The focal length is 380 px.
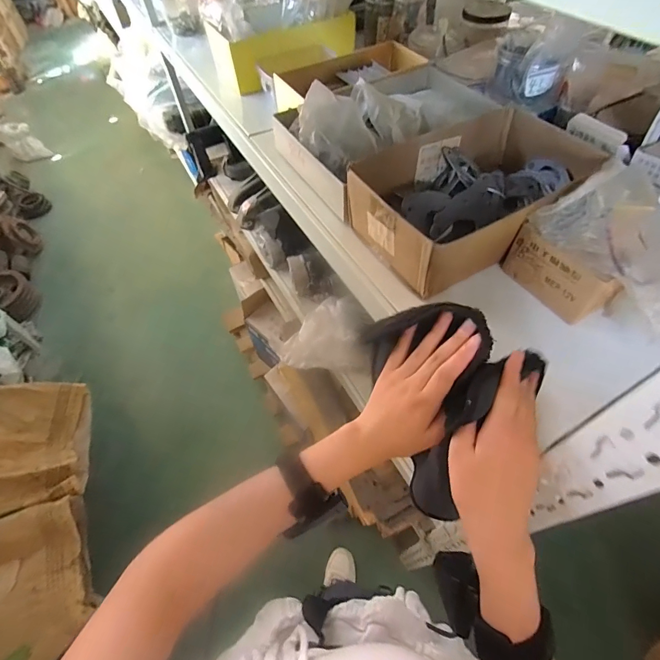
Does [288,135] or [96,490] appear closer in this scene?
[288,135]

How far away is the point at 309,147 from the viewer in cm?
56.4

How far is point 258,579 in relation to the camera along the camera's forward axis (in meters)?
1.20

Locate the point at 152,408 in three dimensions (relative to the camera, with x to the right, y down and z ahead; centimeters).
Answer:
(-80.6, 35.7, 170.6)

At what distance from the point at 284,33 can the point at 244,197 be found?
42.0 cm

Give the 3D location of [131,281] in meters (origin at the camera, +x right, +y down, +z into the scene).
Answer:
(-1.016, -0.248, 1.925)

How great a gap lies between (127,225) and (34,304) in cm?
63.9

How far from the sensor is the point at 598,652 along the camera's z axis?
105.6cm

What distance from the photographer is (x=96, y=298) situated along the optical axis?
6.153 ft

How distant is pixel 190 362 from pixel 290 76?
4.633 feet

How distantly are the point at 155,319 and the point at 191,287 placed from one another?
0.779 ft

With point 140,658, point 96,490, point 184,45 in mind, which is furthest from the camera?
point 96,490

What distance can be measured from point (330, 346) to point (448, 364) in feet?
1.67

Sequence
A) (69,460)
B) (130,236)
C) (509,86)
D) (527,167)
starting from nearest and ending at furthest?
(527,167) → (509,86) → (69,460) → (130,236)

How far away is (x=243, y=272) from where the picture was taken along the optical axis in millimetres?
1503

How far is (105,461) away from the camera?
1553mm

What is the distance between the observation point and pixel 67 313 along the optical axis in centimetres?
183.4

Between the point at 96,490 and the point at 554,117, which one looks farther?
the point at 96,490

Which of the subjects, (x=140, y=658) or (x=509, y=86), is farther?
(x=509, y=86)

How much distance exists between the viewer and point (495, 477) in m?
0.29

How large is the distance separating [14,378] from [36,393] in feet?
0.43

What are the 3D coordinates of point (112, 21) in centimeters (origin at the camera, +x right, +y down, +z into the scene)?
(-120.4, -171.0, 207.9)

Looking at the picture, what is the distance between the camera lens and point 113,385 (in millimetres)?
1716
